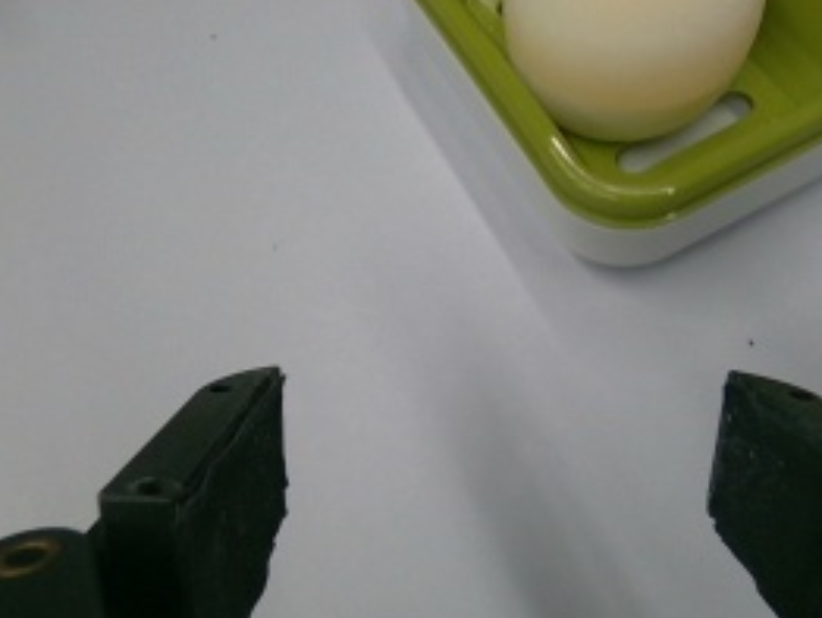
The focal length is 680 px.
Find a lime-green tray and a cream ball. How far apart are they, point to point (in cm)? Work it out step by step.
Lime-green tray: pixel (814, 39), depth ≈ 17.9 cm
Cream ball: pixel (625, 51), depth ≈ 16.2 cm
Offset across the image ≈ 5.6 cm
Depth offset = 17.9 - 16.2 = 1.7 cm
Straight-line distance = sqrt(offset across the image^2 + depth offset^2) = sqrt(5.6^2 + 1.7^2) = 5.9 cm
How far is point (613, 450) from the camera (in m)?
0.169
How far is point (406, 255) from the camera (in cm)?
20.0
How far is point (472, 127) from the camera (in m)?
0.212
